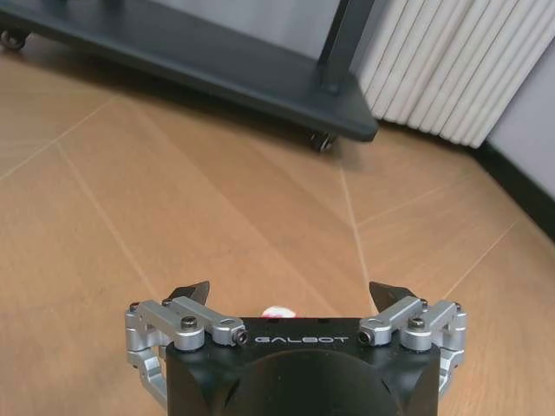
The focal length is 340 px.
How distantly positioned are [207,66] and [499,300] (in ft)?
1.854

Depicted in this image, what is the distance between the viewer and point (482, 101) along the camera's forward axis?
32.35 inches

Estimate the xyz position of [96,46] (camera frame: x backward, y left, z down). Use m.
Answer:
(-0.519, 0.272, -0.254)

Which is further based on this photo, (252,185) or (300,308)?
(252,185)

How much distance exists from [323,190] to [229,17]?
625 millimetres

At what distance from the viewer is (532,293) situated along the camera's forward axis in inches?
19.38

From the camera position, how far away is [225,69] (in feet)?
1.905

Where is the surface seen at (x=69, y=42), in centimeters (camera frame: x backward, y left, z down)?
(-51.9, 31.3, -26.0)

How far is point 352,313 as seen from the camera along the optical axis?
35.6 cm

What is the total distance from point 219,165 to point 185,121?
0.131 m

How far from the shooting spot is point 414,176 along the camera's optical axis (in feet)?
2.302

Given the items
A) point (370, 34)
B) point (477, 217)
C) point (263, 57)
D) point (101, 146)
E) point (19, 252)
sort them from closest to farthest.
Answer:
point (19, 252) → point (101, 146) → point (477, 217) → point (263, 57) → point (370, 34)

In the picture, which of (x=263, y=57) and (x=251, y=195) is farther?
(x=263, y=57)

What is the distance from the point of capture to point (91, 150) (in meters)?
0.433

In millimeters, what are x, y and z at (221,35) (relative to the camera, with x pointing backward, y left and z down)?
(-776, 118, -402)

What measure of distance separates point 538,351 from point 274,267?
32.8 centimetres

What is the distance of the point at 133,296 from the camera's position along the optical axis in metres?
0.292

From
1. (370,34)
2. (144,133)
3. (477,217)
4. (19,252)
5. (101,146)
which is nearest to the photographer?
(19,252)

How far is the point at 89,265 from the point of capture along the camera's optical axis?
0.303 m

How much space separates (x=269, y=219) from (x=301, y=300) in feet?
0.409

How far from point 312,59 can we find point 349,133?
403 mm

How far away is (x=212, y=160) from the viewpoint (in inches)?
19.87

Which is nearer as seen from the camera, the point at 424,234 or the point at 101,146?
the point at 101,146
